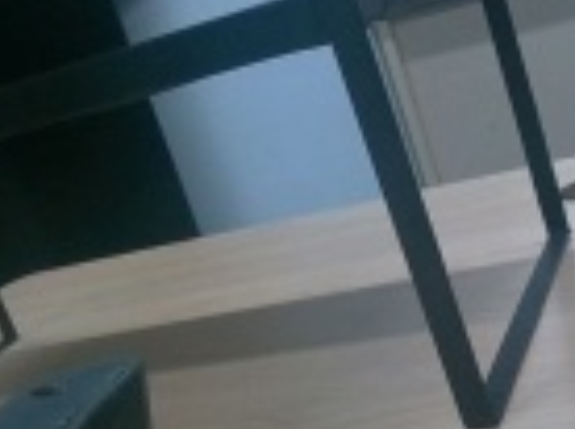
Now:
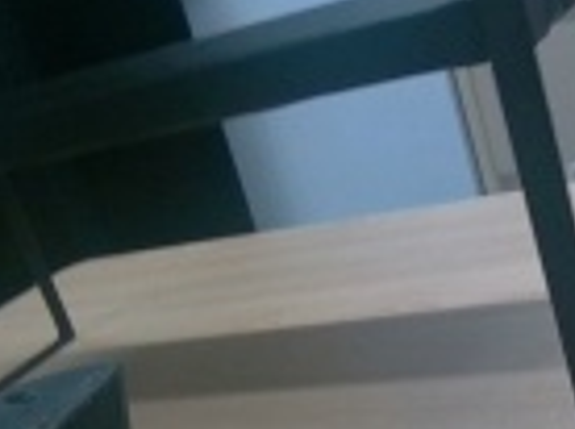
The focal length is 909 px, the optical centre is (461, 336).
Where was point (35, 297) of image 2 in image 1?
out of view
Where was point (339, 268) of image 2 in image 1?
[265, 264]
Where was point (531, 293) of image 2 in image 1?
hidden
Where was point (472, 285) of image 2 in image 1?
[383, 269]
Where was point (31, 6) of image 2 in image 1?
out of view
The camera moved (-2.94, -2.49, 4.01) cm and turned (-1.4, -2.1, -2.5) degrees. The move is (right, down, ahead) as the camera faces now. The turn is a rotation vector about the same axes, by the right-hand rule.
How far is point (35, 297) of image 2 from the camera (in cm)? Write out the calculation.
Match in image 1: out of view, so can't triangulate
Depth ~ 69.8 cm
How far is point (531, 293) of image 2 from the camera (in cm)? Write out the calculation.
Match in image 1: hidden, so can't triangulate
Depth ~ 43.4 cm
